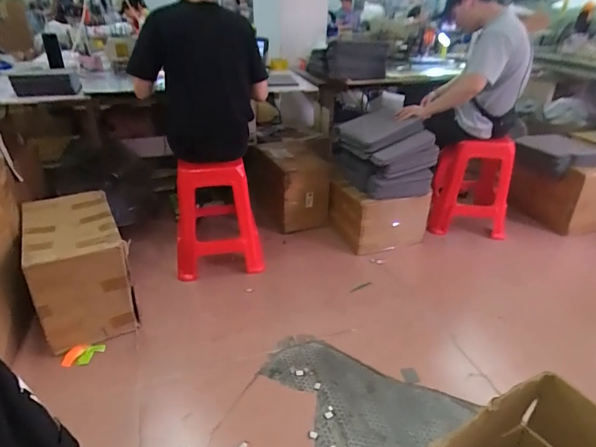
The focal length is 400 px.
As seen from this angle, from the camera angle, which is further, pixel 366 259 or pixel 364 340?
pixel 366 259

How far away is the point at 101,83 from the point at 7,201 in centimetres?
98.7

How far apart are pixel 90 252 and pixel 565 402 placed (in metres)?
1.426

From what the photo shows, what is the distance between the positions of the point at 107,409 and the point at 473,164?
239.2 cm

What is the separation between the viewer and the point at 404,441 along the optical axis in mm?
1227

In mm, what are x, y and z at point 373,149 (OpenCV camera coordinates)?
(393, -387, 2087)

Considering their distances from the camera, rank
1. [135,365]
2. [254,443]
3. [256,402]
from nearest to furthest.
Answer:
[254,443] → [256,402] → [135,365]

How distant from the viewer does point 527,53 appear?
193.6 centimetres

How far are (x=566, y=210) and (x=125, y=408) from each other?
2.433 metres

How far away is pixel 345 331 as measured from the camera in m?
1.607

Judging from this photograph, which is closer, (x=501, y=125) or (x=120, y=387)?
(x=120, y=387)

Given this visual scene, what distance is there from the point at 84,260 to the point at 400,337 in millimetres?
1225

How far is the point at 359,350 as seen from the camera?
1547 millimetres

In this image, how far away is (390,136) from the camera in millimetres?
2143

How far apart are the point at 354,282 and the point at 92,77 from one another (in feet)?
5.795

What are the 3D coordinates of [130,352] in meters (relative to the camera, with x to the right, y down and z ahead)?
(-0.641, 0.495, 1.530)

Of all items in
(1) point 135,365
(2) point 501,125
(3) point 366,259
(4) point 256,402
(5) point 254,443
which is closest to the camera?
(5) point 254,443

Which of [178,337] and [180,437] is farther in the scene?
[178,337]

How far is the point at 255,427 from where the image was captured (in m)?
1.255

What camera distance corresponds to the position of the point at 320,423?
127.9 centimetres

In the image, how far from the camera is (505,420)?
0.902 metres

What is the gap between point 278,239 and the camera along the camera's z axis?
2.256 m

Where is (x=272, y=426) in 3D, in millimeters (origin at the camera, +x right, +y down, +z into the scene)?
(-79, 642, 1259)
